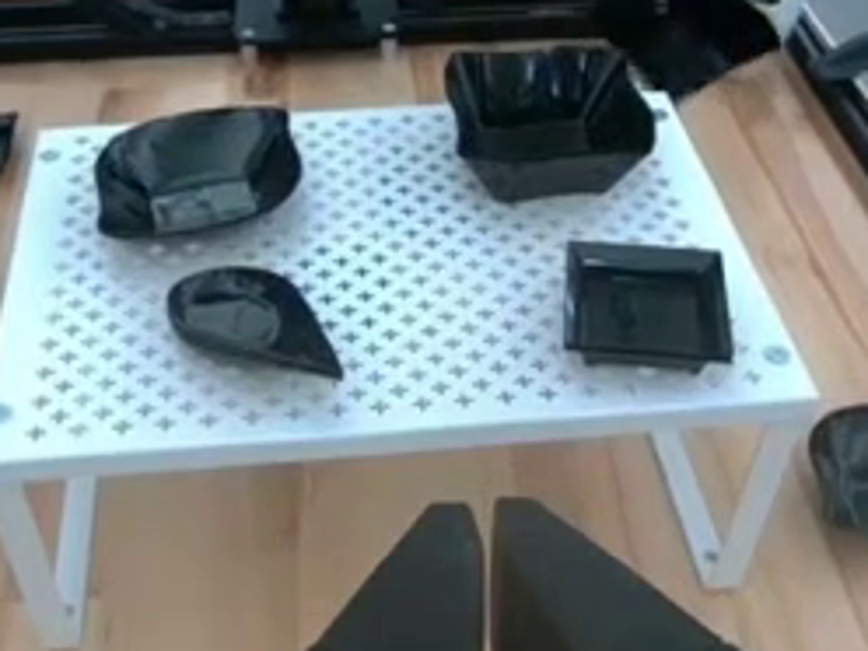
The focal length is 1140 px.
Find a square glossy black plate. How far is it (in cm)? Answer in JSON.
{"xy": [649, 306], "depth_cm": 44.1}
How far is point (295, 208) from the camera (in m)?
0.51
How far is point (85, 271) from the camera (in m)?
0.48
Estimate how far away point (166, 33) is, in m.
0.86
